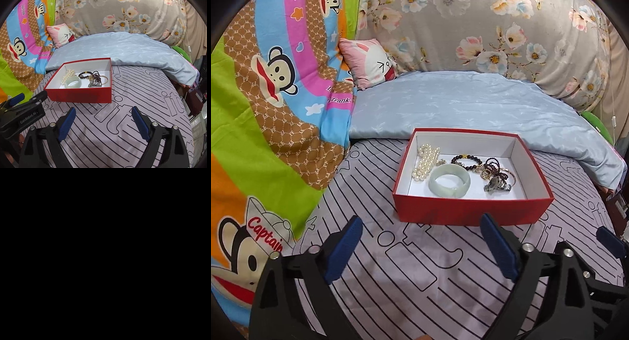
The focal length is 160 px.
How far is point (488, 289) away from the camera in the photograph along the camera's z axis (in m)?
0.149

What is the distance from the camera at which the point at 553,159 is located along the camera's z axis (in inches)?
12.89

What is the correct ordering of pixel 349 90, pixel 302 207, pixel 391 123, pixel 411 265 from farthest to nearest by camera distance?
pixel 349 90 > pixel 391 123 > pixel 302 207 > pixel 411 265

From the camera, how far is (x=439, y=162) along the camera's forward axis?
1.086 ft

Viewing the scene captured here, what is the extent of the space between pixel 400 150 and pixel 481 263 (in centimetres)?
29.3

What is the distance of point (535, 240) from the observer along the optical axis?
7.35 inches

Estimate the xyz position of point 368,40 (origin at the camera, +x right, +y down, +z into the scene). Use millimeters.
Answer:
(-334, -844, 754)

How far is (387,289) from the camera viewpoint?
15.8 centimetres

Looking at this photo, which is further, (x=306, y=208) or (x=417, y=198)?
(x=306, y=208)

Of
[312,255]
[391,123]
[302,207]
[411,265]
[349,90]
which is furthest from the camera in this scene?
[349,90]

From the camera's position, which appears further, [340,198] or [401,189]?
[340,198]

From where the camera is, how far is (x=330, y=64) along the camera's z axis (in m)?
0.542

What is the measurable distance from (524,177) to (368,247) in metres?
0.302

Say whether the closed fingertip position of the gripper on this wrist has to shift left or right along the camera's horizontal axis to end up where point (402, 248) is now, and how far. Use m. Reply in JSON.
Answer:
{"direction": "left", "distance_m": 0.024}

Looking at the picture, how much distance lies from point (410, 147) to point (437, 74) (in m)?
0.858

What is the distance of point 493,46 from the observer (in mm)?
723

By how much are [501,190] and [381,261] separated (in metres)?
0.230

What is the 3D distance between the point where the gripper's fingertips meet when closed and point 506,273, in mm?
84

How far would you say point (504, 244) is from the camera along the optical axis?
7.6cm

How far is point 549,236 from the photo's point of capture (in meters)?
0.185

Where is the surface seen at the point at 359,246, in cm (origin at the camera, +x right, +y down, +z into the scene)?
(-8.8, 11.1, 20.3)

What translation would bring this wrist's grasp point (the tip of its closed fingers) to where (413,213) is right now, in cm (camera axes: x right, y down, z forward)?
(-0.9, 2.5, 8.5)

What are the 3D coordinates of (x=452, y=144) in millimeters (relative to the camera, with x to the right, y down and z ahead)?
(69, -55, 342)

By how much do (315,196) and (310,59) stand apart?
0.496 meters

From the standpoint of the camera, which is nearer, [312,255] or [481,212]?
[312,255]

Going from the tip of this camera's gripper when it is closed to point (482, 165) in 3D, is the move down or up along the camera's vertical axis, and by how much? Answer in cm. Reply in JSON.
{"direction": "up", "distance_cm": 4.3}

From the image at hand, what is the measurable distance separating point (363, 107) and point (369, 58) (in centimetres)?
42.5
